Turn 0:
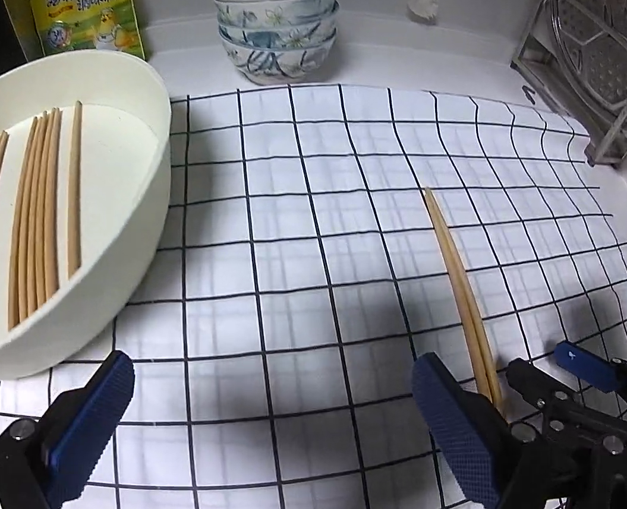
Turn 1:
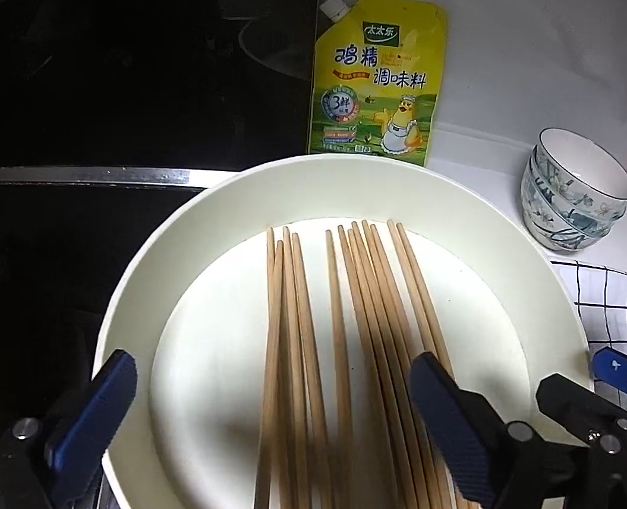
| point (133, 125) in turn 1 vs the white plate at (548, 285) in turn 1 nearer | the white plate at (548, 285) in turn 1 |
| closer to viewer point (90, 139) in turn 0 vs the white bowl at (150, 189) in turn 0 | the white bowl at (150, 189) in turn 0 |
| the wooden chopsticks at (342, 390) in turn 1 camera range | 0.21 m |
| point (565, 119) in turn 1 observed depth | 0.33 m |
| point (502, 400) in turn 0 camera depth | 0.21 m |
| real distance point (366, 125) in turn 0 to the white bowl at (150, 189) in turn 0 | 0.22 m |
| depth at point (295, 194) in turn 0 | 0.27 m |
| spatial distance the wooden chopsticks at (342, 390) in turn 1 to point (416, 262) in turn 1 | 0.11 m |
